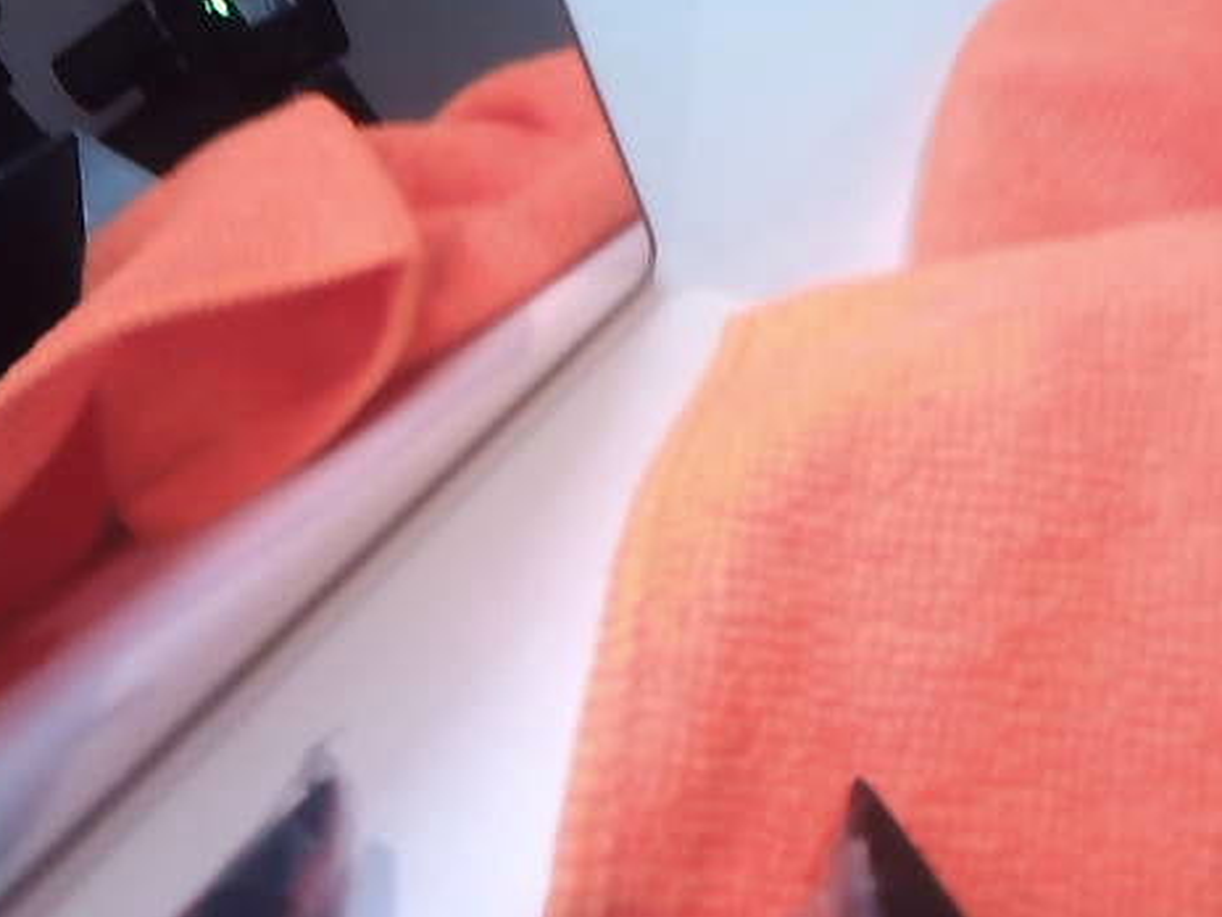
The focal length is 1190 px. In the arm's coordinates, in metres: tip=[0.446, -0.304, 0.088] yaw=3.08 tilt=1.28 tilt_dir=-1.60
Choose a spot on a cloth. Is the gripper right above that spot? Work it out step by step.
Cloth: at (1104, 504)
Going straight down, the gripper lands at: (587, 829)
Error right in the picture ≈ 0.046 m
Error up in the picture ≈ 0.028 m
Picture right, in the arm's axes = (cos(yaw), sin(yaw)) = (cos(3.08), sin(3.08)) = (-0.998, 0.062)
Picture up, in the arm's axes = (-sin(yaw), cos(yaw)) = (-0.062, -0.998)
Move = error right × picture right + error up × picture up = 0.046 × (-0.998, 0.062) + 0.028 × (-0.062, -0.998) = (-0.048, -0.025) m
Goal = tip + move = (0.446, -0.304) + (-0.048, -0.025) = (0.398, -0.329) m
Length of the move = √((-0.048)² + (-0.025)²) = 0.054 m
Lined up (within 0.02 m)? 0.054 ≥ 0.02, so no
